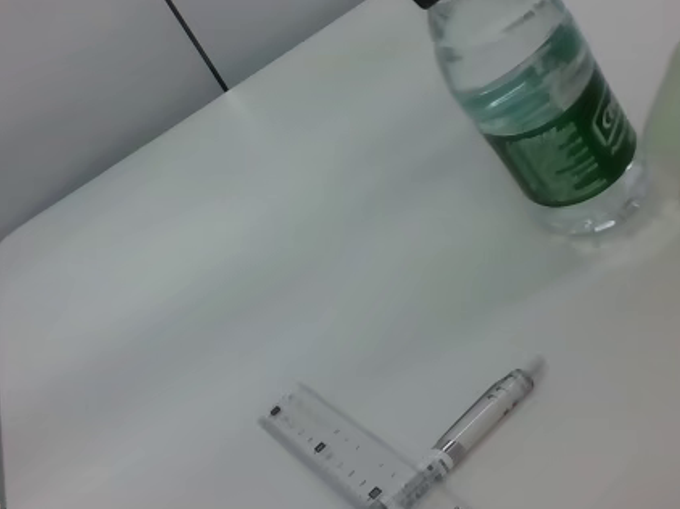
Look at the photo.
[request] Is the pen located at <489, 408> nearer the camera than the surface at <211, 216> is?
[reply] yes
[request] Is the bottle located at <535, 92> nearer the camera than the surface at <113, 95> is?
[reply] yes
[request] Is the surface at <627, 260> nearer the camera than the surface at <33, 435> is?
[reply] yes
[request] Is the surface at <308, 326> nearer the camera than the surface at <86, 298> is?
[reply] yes
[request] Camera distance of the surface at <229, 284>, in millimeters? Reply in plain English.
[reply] The camera is 599 mm from the surface at <229, 284>.
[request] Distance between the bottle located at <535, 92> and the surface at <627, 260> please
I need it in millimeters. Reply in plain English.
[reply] It's about 103 mm.
